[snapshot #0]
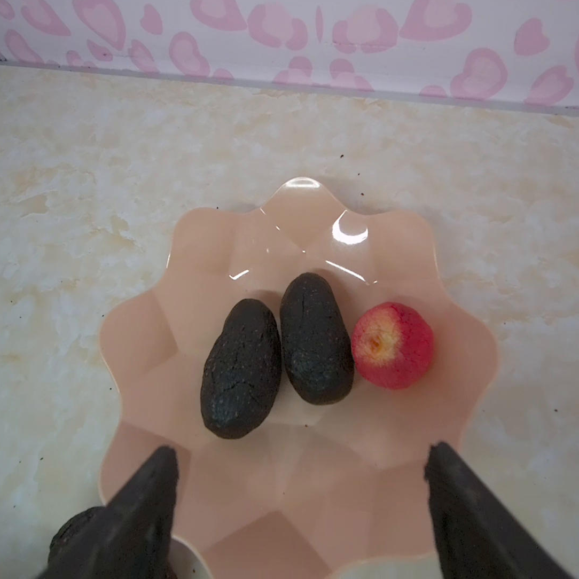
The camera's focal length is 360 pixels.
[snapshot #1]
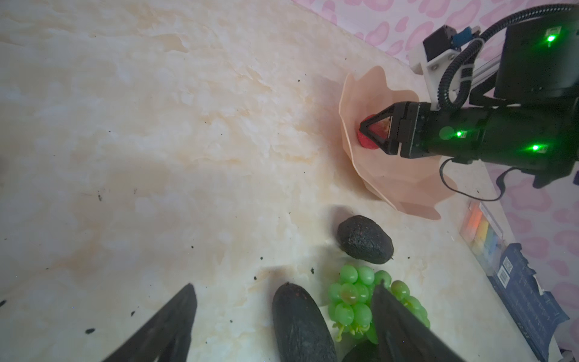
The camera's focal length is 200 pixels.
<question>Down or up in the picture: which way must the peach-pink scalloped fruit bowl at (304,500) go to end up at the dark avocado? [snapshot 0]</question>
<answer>up</answer>
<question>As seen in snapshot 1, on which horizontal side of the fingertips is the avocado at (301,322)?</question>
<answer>right</answer>
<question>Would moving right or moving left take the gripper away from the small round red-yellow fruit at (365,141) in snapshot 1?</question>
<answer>left</answer>
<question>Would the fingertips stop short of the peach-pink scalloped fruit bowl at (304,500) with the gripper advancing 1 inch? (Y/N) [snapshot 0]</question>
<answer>Y.</answer>
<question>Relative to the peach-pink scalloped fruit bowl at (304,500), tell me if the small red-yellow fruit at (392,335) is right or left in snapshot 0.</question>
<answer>right</answer>
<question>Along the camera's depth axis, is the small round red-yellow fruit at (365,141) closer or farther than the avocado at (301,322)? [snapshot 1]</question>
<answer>farther</answer>
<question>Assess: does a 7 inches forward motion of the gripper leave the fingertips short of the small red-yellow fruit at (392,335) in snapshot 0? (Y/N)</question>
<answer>N.</answer>
